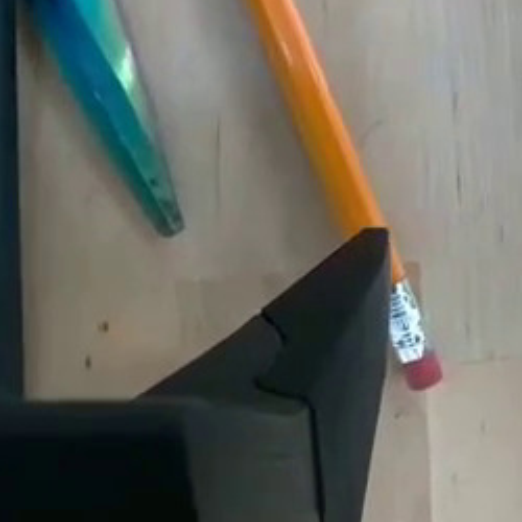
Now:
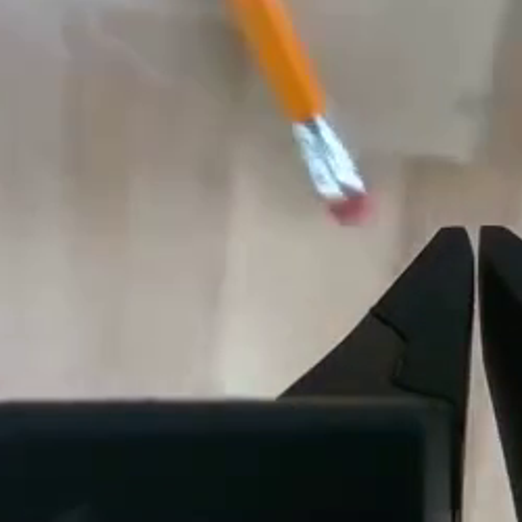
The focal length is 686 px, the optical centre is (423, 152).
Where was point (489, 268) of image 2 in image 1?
on the gripper
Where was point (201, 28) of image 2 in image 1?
hidden
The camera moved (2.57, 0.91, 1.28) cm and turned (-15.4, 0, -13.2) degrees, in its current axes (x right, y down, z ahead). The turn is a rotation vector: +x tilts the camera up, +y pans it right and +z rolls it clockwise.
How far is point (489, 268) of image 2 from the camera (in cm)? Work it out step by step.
Same point in image 1: it moves with the camera, so can't triangulate
Depth by eye ~ 9.2 cm
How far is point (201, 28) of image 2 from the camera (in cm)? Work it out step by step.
Same point in image 1: hidden, so can't triangulate
Depth by eye ~ 11.2 cm
